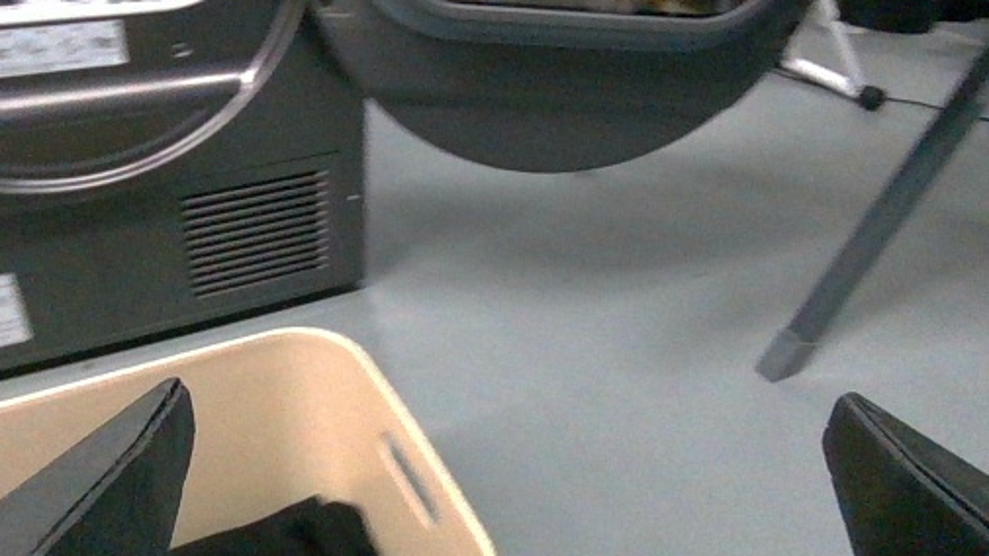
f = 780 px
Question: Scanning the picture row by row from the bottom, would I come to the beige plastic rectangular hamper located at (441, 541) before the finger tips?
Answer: Yes.

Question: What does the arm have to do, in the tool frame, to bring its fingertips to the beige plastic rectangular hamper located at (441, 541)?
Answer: 4 millimeters left, 309 millimeters down, 244 millimeters forward.

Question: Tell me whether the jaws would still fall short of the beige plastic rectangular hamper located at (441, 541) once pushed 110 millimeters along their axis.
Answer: Yes.

